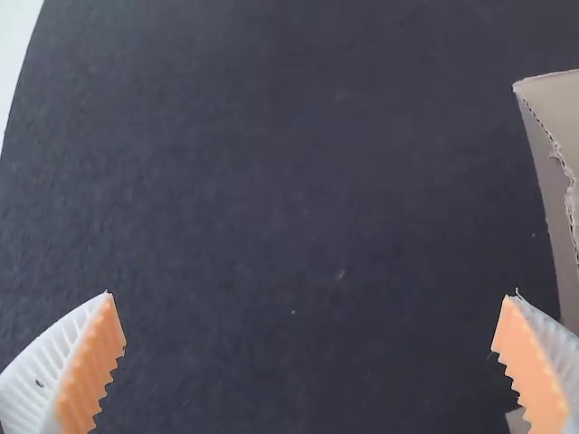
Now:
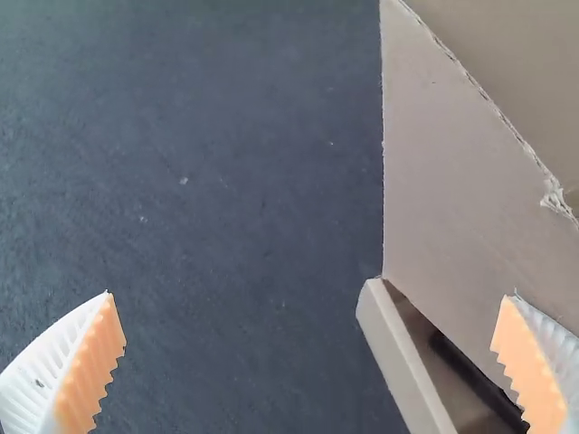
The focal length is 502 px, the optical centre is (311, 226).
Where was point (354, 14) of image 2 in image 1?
[499, 105]
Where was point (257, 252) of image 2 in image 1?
[415, 353]
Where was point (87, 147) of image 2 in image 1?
[227, 226]
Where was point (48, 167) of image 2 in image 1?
[180, 242]
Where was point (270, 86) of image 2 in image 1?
[425, 179]
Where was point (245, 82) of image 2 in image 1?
[400, 173]
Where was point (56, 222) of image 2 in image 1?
[192, 304]
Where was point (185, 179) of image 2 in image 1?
[342, 273]
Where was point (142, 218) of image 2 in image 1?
[294, 310]
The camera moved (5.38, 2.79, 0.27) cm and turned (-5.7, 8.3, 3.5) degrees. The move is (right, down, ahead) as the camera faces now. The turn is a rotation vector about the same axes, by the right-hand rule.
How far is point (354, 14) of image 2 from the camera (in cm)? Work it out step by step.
In image 1: (499, 105)
Lens distortion: too large to triangulate
Estimated depth ≈ 35.5 cm
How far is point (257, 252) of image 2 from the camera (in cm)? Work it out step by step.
In image 1: (415, 353)
Lens distortion: too large to triangulate
Estimated depth ≈ 28.7 cm
